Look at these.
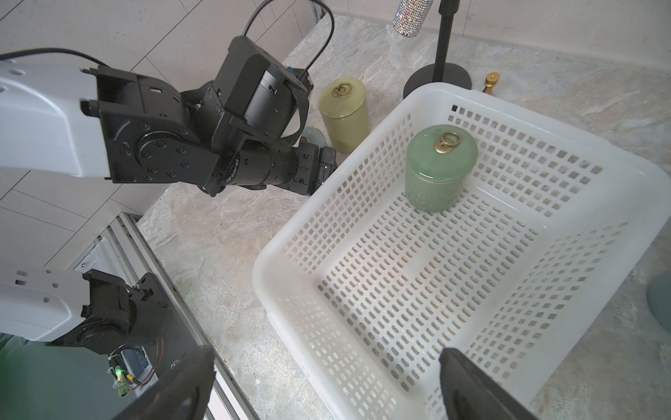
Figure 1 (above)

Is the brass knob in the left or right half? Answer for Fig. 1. Right
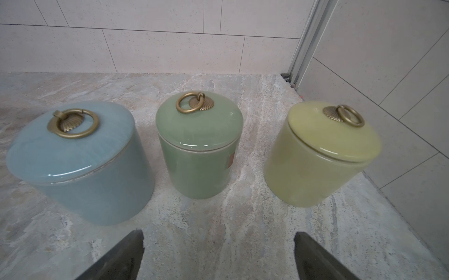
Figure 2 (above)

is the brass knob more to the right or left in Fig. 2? Left
